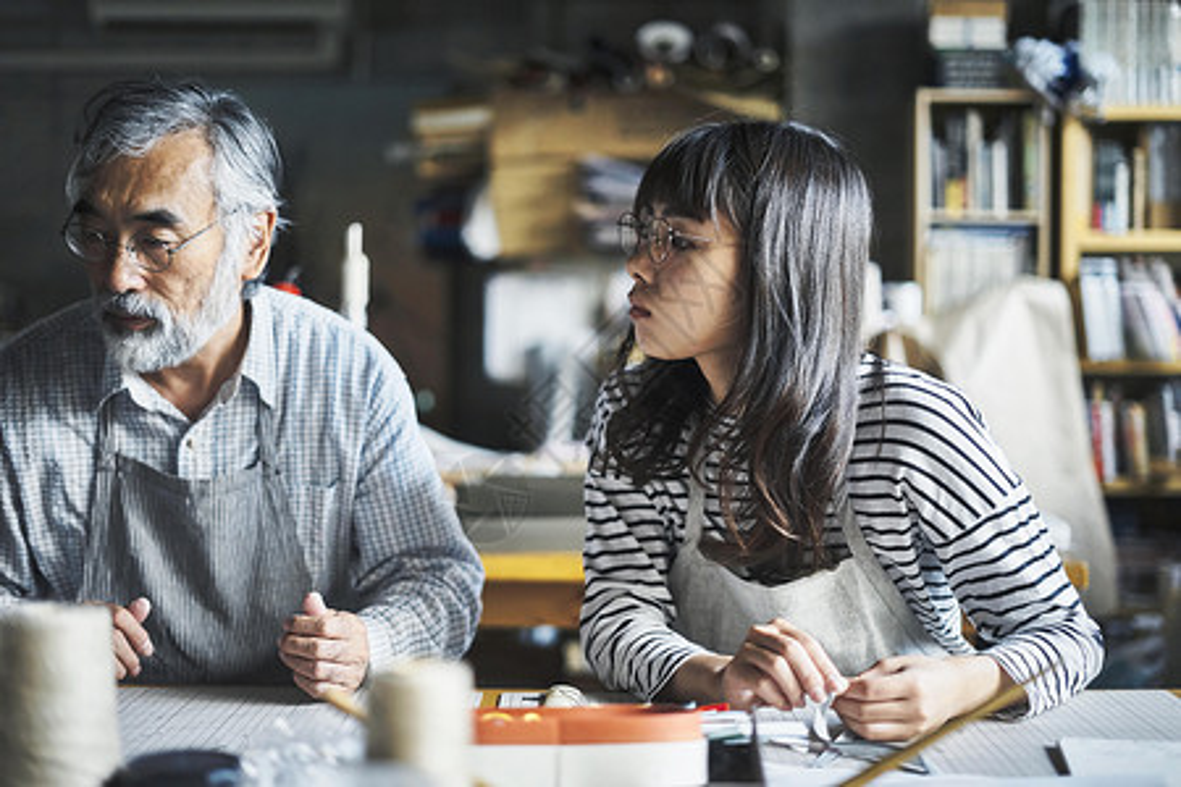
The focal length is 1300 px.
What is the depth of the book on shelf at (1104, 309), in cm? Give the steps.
Edges: (1097, 257), (1106, 361)
Physical span: about 30.4 cm
Span in pixels = sqrt((1106 - 1097)^2 + (361 - 257)^2) = 104 px
Distance = focal length * physical span / span in pixels = 1300 * 30.4 / 104 = 380.0 cm
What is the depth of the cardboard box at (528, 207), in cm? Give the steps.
Edges: (533, 156), (533, 258)
Physical span: about 31.5 cm
Span in pixels = 258 - 156 = 102 px
Distance = focal length * physical span / span in pixels = 1300 * 31.5 / 102 = 401.5 cm
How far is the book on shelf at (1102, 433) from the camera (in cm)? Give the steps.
Edges: (1099, 382), (1106, 485)
Physical span: about 29.9 cm
Span in pixels = sqrt((1106 - 1099)^2 + (485 - 382)^2) = 103 px
Distance = focal length * physical span / span in pixels = 1300 * 29.9 / 103 = 377.4 cm
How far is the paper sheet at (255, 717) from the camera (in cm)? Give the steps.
Edges: (120, 737), (359, 725)
Physical span: about 21.8 cm
Span in pixels = sqrt((359 - 120)^2 + (737 - 725)^2) = 239 px
Distance = focal length * physical span / span in pixels = 1300 * 21.8 / 239 = 118.6 cm
